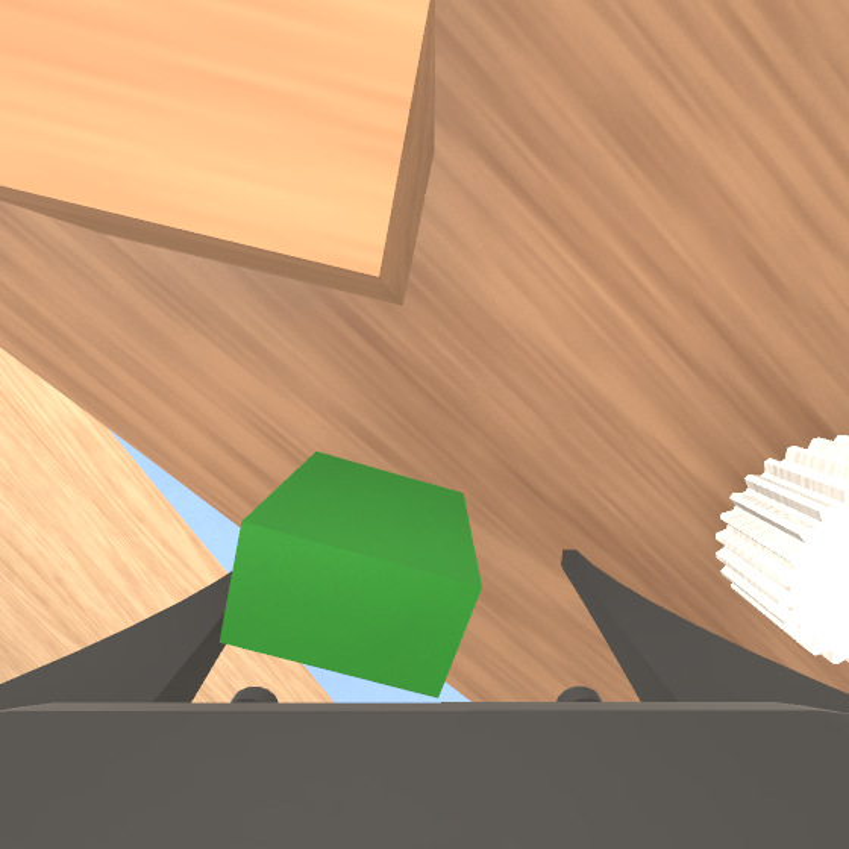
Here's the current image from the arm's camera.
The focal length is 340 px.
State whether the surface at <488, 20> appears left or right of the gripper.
With respect to the fingers, the surface at <488, 20> is located on the right.
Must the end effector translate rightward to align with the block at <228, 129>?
nope
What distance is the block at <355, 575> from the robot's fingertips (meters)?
Right now, the block at <355, 575> is 0.034 m from the gripper tips.
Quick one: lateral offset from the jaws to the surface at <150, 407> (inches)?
The lateral offset of the surface at <150, 407> from the gripper fingertips is 2.6 in to the left.
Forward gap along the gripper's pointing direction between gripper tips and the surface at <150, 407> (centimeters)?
Moving straight along its axis, the tool tip reaches the level of the surface at <150, 407> after 0.8 cm.
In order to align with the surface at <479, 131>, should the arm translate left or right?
Relative to the gripper, the surface at <479, 131> is on the right.
